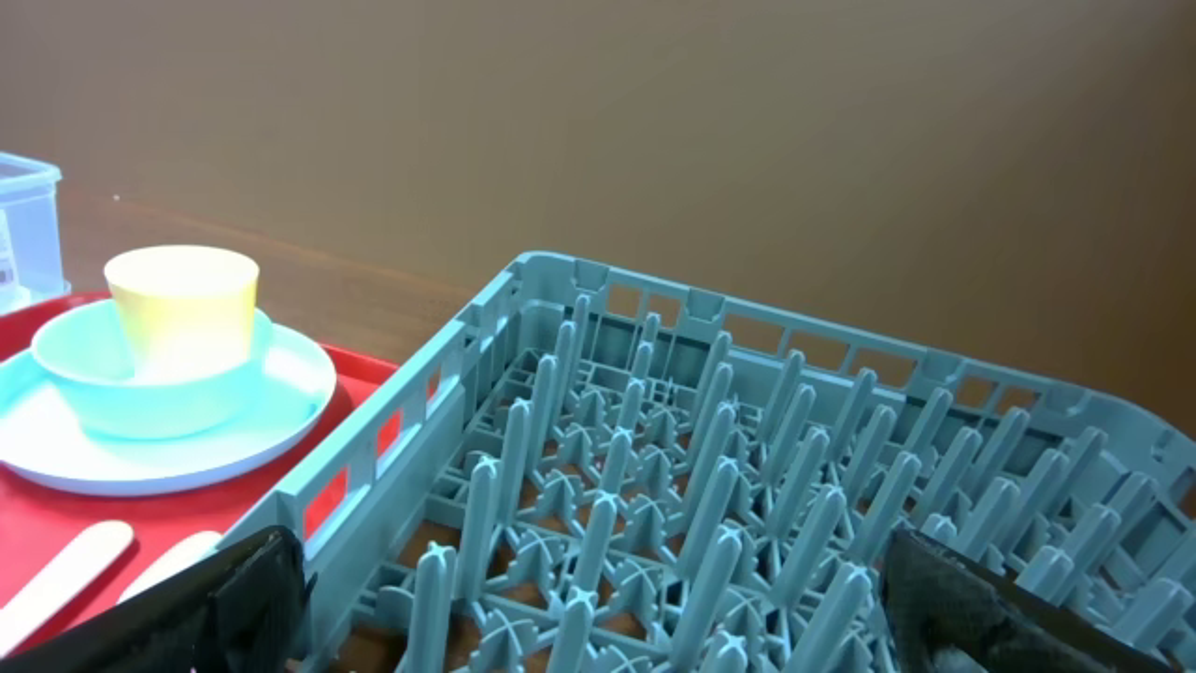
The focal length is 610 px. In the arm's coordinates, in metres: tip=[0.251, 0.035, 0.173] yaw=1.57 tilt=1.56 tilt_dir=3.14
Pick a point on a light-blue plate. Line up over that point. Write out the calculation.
Light-blue plate: pixel (85, 464)
Spot straight below the gripper: below the image
Offset right in the image ≈ -0.240 m
Offset up in the image ≈ 0.187 m
Image right, in the arm's axes = (cos(yaw), sin(yaw)) = (cos(1.57), sin(1.57)) = (0.001, 1.000)
Image up, in the arm's axes = (-sin(yaw), cos(yaw)) = (-1.000, 0.001)
Move = offset right × image right + offset up × image up = -0.240 × (0.001, 1.000) + 0.187 × (-1.000, 0.001) = (-0.187, -0.240) m
Goal = tip + move = (0.251, 0.035) + (-0.187, -0.240) = (0.064, -0.205) m
Length of the move = √((-0.187)² + (-0.240)²) = 0.304 m
Lined up already (within 0.02 m)? 0.304 ≥ 0.02, so no
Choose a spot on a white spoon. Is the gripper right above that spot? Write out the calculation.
White spoon: pixel (101, 543)
Spot straight below the gripper: below the image
Offset right in the image ≈ -0.195 m
Offset up in the image ≈ 0.137 m
Image right, in the arm's axes = (cos(yaw), sin(yaw)) = (cos(1.57), sin(1.57)) = (0.001, 1.000)
Image up, in the arm's axes = (-sin(yaw), cos(yaw)) = (-1.000, 0.001)
Move = offset right × image right + offset up × image up = -0.195 × (0.001, 1.000) + 0.137 × (-1.000, 0.001) = (-0.137, -0.195) m
Goal = tip + move = (0.251, 0.035) + (-0.137, -0.195) = (0.114, -0.160) m
Length of the move = √((-0.137)² + (-0.195)²) = 0.238 m
Lined up (within 0.02 m)? 0.238 ≥ 0.02, so no
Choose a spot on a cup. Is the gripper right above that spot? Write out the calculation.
Cup: pixel (180, 286)
Spot straight below the gripper: below the image
Offset right in the image ≈ -0.227 m
Offset up in the image ≈ 0.259 m
Image right, in the arm's axes = (cos(yaw), sin(yaw)) = (cos(1.57), sin(1.57)) = (0.001, 1.000)
Image up, in the arm's axes = (-sin(yaw), cos(yaw)) = (-1.000, 0.001)
Move = offset right × image right + offset up × image up = -0.227 × (0.001, 1.000) + 0.259 × (-1.000, 0.001) = (-0.259, -0.227) m
Goal = tip + move = (0.251, 0.035) + (-0.259, -0.227) = (-0.008, -0.192) m
Length of the move = √((-0.259)² + (-0.227)²) = 0.344 m
Lined up (within 0.02 m)? 0.344 ≥ 0.02, so no
